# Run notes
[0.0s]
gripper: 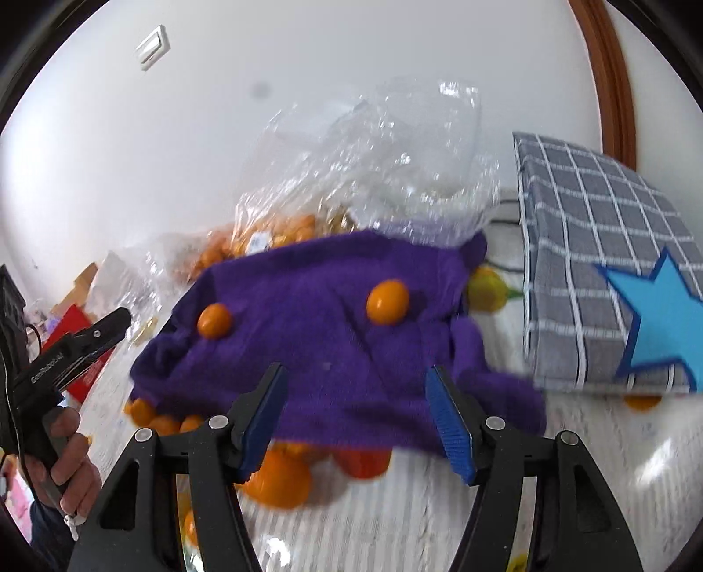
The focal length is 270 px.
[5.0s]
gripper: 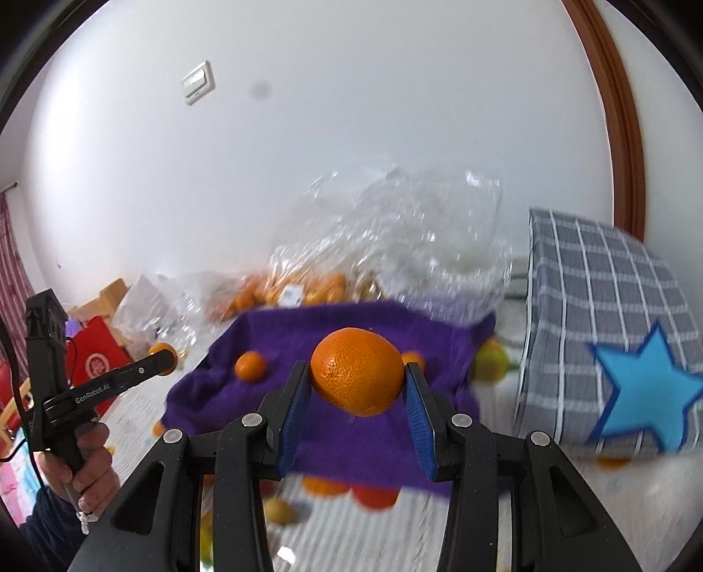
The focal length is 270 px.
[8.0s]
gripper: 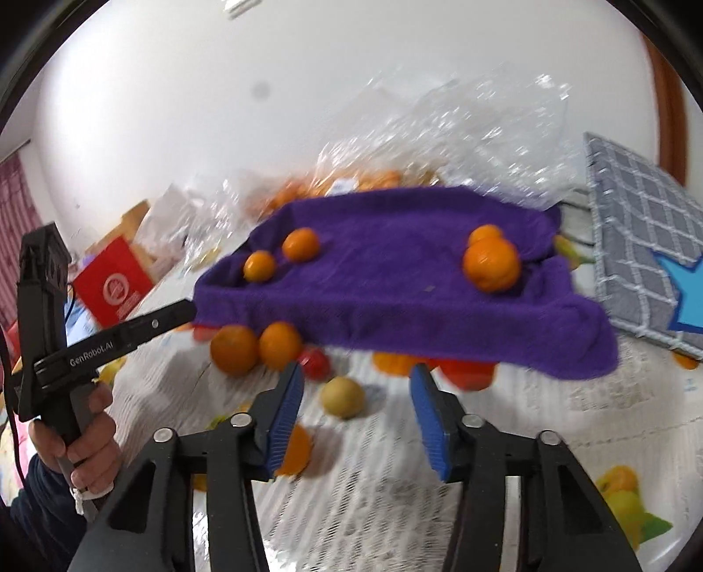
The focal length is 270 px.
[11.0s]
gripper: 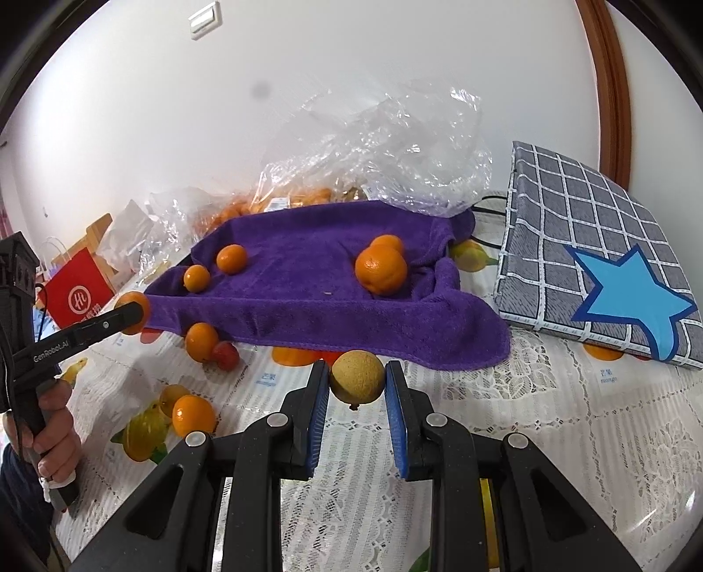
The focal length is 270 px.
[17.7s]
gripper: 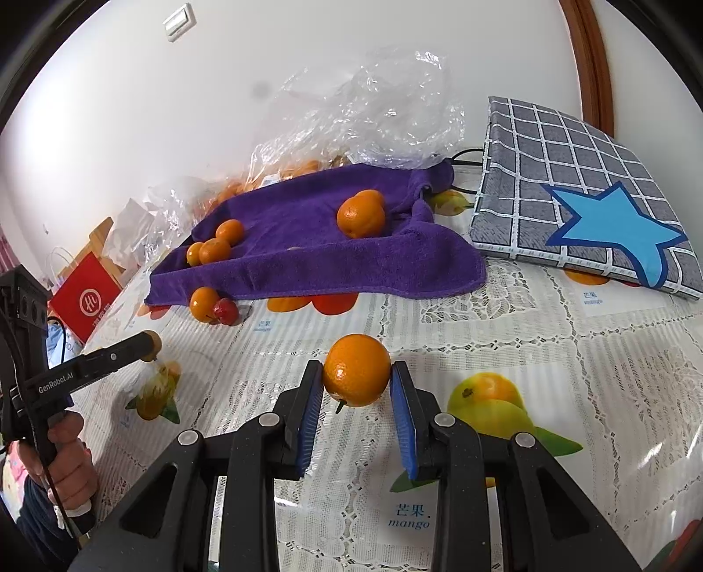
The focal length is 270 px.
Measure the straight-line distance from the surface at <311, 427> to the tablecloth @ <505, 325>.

~5.0 inches.

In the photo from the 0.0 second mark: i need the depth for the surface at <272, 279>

~13.1 inches.

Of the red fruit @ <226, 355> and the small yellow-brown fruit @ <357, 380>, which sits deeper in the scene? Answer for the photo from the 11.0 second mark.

The red fruit.

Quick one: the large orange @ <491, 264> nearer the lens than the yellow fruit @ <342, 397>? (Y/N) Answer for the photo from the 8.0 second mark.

N.

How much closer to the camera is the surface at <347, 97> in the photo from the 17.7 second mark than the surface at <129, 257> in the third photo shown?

9.5 inches.

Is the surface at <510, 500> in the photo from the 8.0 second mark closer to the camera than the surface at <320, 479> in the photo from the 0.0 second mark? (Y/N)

Y.

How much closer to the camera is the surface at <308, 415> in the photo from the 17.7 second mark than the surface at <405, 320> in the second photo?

9.4 inches.

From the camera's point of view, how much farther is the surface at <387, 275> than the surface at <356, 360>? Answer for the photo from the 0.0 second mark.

~2.9 inches.

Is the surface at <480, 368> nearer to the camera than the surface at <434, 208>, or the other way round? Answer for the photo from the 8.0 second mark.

The surface at <480, 368>.

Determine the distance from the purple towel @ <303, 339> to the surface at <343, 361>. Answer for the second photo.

~10.8 inches.

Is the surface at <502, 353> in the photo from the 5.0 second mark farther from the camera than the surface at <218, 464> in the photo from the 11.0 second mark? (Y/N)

Y.

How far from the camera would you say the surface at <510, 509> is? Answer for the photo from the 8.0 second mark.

~3.4 inches.

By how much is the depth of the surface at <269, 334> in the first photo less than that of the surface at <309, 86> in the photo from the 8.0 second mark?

5.7 inches.

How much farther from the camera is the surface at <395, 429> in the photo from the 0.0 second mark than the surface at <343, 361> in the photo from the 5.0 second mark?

1.0 inches.

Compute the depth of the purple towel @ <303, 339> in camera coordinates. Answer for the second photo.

~14.6 inches.

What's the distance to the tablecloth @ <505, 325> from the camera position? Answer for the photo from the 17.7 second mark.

~5.8 inches.

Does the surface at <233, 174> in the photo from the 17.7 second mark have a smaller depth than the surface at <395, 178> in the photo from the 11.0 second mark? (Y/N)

N.

